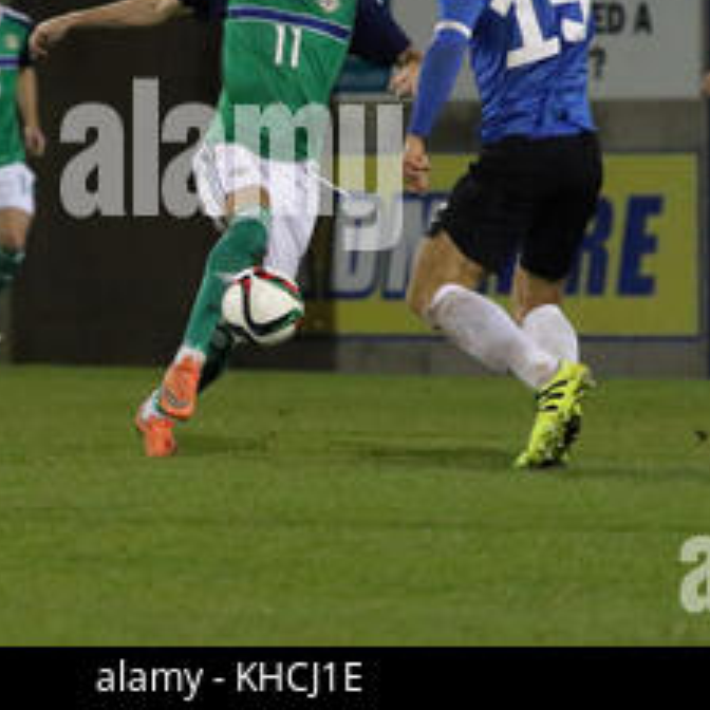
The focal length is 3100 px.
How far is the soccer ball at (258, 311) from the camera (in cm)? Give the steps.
Edge pixels: (221, 307), (304, 307)
Physical size ≈ 28.1 cm
Size in the image = 304 - 221 = 83 px
Depth = focal length · physical size / size in the image = 3100 · 28.1 / 83 = 1049.5 cm
